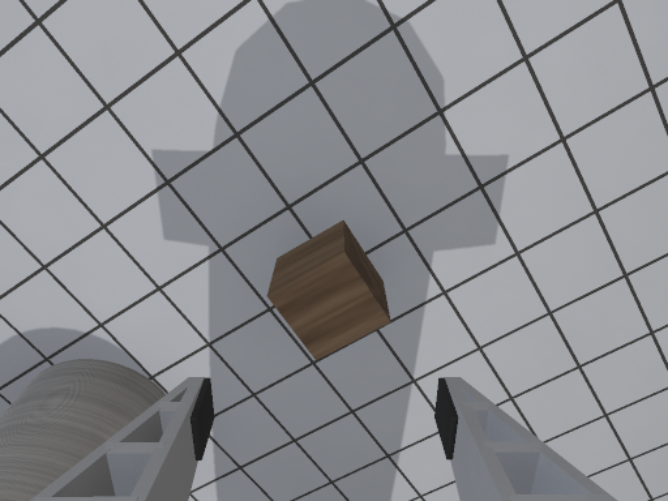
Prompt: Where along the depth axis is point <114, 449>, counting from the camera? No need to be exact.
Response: Roughly 11 centimeters from the viewpoint.

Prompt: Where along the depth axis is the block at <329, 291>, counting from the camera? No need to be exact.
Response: Roughly 19 centimeters from the viewpoint.

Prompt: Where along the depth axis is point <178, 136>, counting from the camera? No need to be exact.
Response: Roughly 20 centimeters from the viewpoint.

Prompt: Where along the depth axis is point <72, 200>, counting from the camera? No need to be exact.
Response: Roughly 21 centimeters from the viewpoint.

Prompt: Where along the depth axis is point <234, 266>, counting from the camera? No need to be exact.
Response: Roughly 22 centimeters from the viewpoint.

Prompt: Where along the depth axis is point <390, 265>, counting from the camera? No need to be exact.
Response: Roughly 22 centimeters from the viewpoint.

